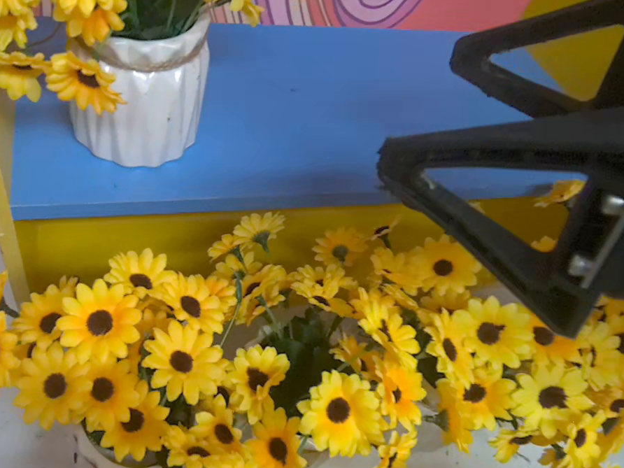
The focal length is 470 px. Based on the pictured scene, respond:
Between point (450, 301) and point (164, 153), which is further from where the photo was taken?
point (450, 301)

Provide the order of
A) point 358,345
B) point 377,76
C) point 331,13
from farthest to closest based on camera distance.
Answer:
1. point 331,13
2. point 377,76
3. point 358,345

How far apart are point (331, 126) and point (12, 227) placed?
244 mm

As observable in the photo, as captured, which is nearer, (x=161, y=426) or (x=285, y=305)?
(x=161, y=426)

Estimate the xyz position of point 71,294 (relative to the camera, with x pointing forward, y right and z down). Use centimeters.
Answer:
(20.2, -11.4, 2.7)

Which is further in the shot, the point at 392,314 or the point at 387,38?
the point at 387,38

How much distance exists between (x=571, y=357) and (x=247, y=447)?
0.184 metres

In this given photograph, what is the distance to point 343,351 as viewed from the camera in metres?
0.283

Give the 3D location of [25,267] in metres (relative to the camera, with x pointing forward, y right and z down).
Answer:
(0.283, -0.195, 0.021)

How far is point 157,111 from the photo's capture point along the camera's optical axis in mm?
266

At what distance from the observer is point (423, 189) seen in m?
0.186

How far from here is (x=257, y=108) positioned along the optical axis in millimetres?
370

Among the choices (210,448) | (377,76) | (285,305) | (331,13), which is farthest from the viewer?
(331,13)

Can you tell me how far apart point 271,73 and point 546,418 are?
0.293 metres

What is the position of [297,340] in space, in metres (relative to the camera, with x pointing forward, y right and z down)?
(0.315, -0.012, 0.066)

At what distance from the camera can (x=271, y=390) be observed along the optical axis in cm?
28.3

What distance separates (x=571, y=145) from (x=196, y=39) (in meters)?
0.191

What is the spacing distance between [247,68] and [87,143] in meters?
0.164

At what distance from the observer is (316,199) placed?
33.6 centimetres

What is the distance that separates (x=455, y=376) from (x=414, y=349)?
0.023 meters

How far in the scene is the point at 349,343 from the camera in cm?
28.9

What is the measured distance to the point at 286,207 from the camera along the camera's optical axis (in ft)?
1.082

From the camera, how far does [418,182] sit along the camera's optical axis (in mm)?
186
